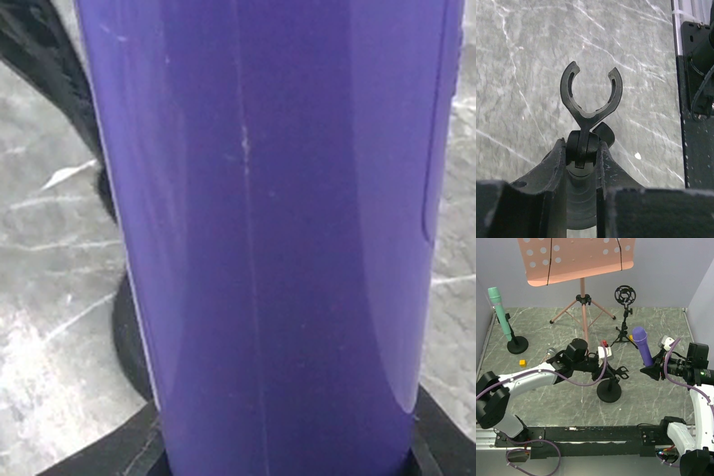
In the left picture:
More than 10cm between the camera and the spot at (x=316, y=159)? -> No.
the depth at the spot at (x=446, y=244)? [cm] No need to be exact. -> 39cm.
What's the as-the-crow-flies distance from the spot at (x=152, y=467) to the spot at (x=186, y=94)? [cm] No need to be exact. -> 5cm.
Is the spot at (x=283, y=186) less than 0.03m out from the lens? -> No.
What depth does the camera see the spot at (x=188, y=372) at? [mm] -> 82mm.
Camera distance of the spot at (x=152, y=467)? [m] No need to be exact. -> 0.10m.
